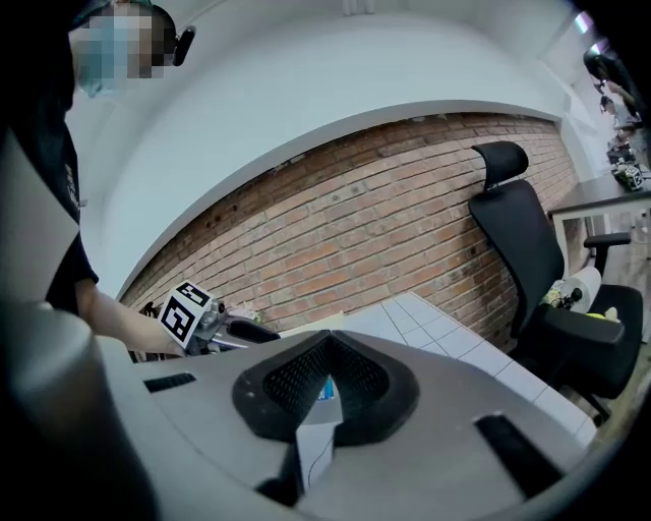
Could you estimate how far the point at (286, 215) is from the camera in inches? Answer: I'd say 24.5 inches.
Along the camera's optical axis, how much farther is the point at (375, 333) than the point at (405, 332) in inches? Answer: By about 2.1 inches.
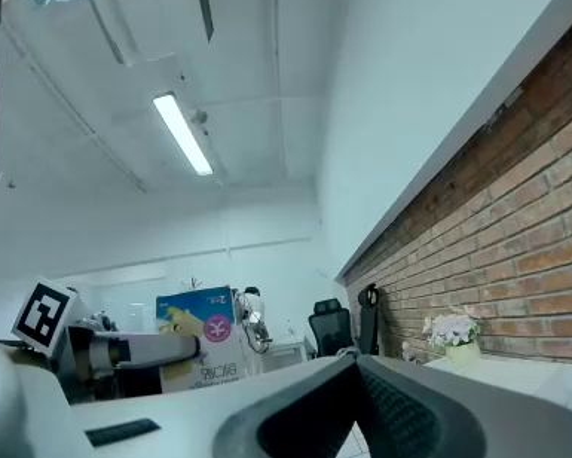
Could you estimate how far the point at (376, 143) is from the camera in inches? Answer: I'd say 40.6 inches.
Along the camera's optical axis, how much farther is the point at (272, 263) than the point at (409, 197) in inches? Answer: By about 100.3 inches.
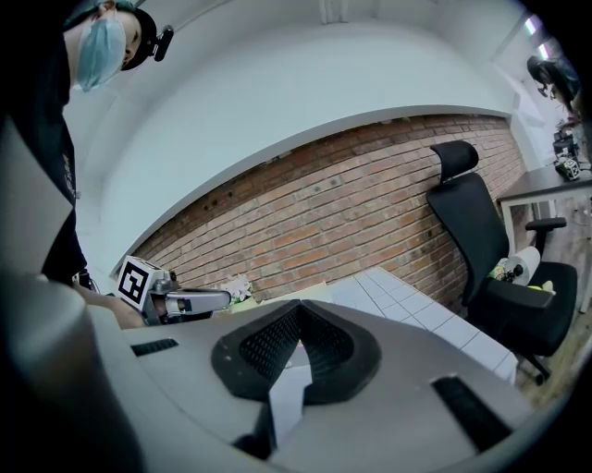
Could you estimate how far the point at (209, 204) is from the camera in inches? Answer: I'd say 30.1 inches.
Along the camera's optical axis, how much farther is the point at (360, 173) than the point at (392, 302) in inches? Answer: By about 12.1 inches.
